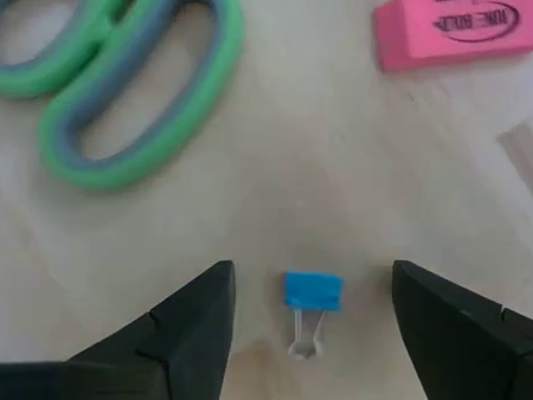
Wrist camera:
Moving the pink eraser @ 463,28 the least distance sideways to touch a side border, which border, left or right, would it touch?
right
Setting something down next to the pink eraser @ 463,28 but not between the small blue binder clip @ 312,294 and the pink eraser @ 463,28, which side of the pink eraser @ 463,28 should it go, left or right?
right
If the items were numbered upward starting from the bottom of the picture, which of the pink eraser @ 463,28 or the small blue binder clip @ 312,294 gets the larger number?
the pink eraser
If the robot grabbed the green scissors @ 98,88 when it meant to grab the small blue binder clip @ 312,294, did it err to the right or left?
left
